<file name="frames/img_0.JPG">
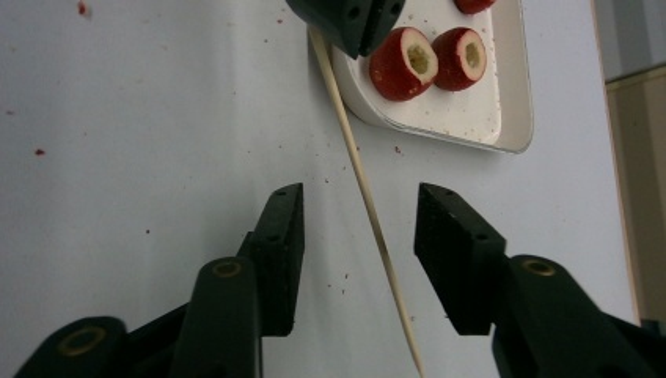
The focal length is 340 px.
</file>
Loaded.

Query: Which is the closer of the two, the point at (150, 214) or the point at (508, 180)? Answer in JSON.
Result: {"value": "point at (150, 214)"}
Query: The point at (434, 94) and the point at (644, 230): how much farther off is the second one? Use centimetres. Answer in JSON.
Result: {"value_cm": 81.7}
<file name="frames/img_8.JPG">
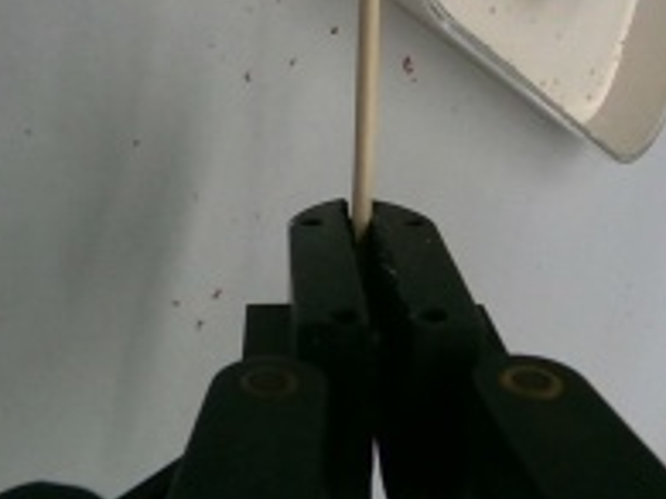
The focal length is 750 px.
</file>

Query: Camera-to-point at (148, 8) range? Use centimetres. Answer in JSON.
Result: {"value_cm": 11.1}
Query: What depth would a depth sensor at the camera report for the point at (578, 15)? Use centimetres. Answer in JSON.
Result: {"value_cm": 20.7}
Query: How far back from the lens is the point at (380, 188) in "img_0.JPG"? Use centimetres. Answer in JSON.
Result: {"value_cm": 15.7}
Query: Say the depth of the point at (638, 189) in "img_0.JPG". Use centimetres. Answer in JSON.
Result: {"value_cm": 103.3}
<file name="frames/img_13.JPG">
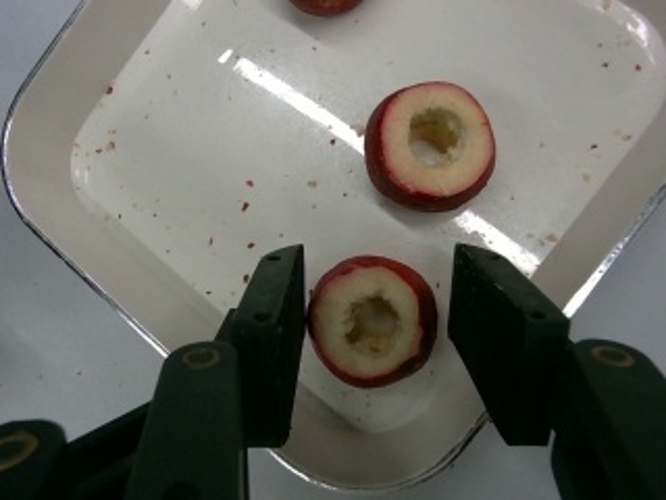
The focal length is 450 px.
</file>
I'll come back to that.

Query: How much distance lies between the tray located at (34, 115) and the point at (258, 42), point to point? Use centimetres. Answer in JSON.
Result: {"value_cm": 6.9}
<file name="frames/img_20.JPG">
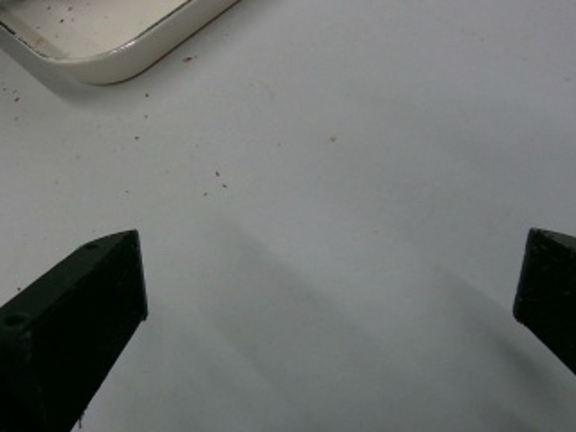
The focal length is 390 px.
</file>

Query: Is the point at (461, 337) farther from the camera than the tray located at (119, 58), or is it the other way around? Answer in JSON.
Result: {"value": "tray located at (119, 58)"}
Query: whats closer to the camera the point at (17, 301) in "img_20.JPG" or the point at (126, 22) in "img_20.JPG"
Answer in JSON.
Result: {"value": "point at (17, 301) in \"img_20.JPG\""}
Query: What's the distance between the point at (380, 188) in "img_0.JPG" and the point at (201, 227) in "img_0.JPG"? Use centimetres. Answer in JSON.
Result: {"value_cm": 8.1}
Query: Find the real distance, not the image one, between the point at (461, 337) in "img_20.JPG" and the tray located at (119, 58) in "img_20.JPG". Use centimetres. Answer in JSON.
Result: {"value_cm": 15.9}
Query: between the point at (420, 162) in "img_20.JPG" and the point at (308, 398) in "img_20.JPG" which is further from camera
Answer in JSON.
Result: {"value": "point at (420, 162) in \"img_20.JPG\""}
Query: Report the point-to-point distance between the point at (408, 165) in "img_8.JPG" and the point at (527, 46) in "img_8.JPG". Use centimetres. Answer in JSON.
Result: {"value_cm": 5.0}
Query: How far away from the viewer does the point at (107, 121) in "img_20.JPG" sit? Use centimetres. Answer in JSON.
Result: {"value_cm": 16.2}
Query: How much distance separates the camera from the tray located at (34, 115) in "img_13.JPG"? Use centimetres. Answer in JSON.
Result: {"value_cm": 13.3}
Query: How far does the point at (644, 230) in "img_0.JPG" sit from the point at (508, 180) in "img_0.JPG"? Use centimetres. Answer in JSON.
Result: {"value_cm": 112.8}
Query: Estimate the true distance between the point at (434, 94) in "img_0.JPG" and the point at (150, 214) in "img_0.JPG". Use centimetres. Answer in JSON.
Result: {"value_cm": 15.0}
